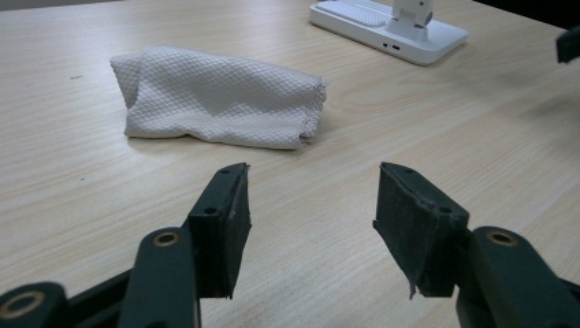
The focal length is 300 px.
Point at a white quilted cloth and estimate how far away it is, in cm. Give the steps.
Pixel: (233, 100)
Edges: (121, 89), (321, 106)
Apparent size = √((321 − 121)² + (106 − 89)²) = 201 px
Real size ≈ 13.6 cm
Depth = focal length × real size ÷ apparent size = 300 × 13.6 ÷ 201 = 20.3 cm
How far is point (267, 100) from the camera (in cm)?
20.4
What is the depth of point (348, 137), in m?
0.216
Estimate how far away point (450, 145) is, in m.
0.219
